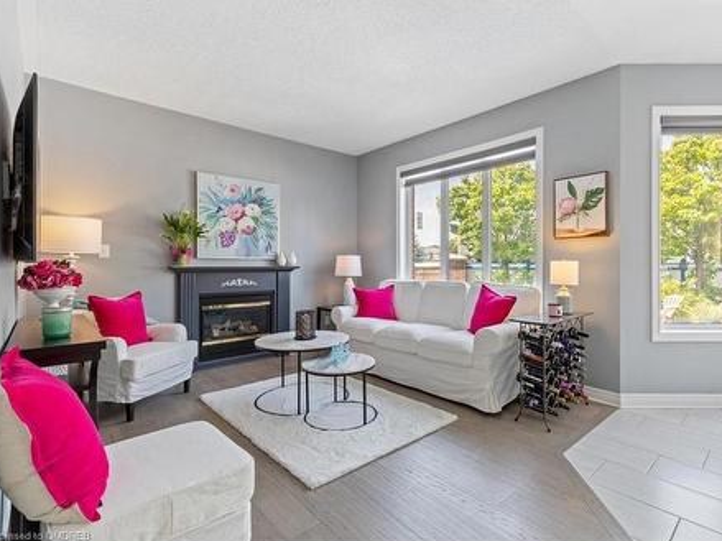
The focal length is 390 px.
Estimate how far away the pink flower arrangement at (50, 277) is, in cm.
184.2
